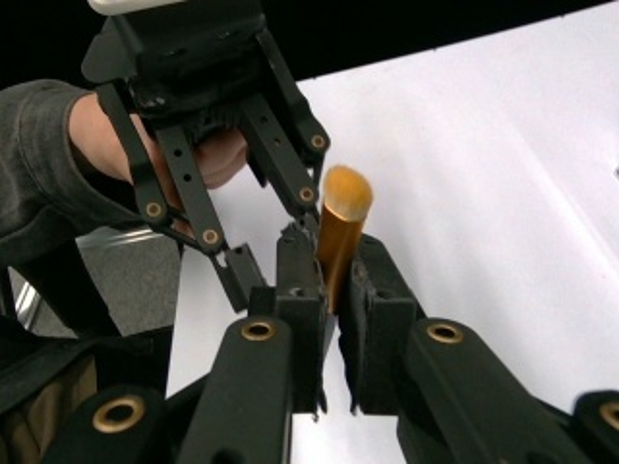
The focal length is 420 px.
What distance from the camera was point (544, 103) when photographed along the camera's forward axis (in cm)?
35.7

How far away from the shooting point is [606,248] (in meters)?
0.260

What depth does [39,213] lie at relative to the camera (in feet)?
0.852

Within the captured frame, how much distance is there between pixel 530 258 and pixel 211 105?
0.212 metres

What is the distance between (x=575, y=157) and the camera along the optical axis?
12.30 inches

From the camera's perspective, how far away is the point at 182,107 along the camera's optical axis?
0.163 meters

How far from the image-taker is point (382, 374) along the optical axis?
0.077m

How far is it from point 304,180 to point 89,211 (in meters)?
0.156

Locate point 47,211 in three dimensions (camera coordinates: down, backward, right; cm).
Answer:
(-1.3, -26.0, -16.9)

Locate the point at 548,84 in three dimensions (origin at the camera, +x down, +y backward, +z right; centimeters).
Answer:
(-12.7, -37.1, 20.4)

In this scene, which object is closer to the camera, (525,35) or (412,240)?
(412,240)

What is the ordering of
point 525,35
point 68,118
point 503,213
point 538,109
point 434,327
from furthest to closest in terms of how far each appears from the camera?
point 525,35, point 538,109, point 503,213, point 68,118, point 434,327

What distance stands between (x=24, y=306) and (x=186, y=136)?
1.240 m

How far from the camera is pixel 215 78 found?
16.7 centimetres

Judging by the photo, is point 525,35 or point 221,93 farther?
point 525,35

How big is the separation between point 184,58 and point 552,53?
1.237ft

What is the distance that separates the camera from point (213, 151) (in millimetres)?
194

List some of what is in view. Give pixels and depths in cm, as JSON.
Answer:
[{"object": "gold ferrule", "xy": [339, 236], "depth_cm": 8.1}]
